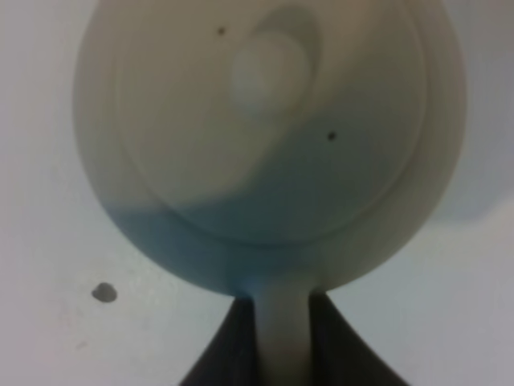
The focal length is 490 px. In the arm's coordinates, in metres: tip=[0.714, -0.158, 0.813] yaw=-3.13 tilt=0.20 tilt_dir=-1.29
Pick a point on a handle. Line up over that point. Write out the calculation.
Handle: pixel (284, 362)
Where the gripper would land: (268, 316)
Offset right in the picture: about 0.003 m
Offset up in the picture: about 0.000 m
Picture right, in the arm's axes = (cos(yaw), sin(yaw)) = (cos(-3.13), sin(-3.13)) = (-1.000, -0.012)
Picture up, in the arm's axes = (-sin(yaw), cos(yaw)) = (0.012, -1.000)
Move = offset right * picture right + offset up * picture up = 0.003 * (-1.000, -0.012) + 0.000 * (0.012, -1.000) = (-0.003, 0.000) m
Goal = tip + move = (0.714, -0.158) + (-0.003, 0.000) = (0.711, -0.158) m
Distance to move = sqrt((-0.003)^2 + 0.000^2) = 0.003 m
Lined up before moving (within 0.02 m)? 0.003 < 0.02, so yes
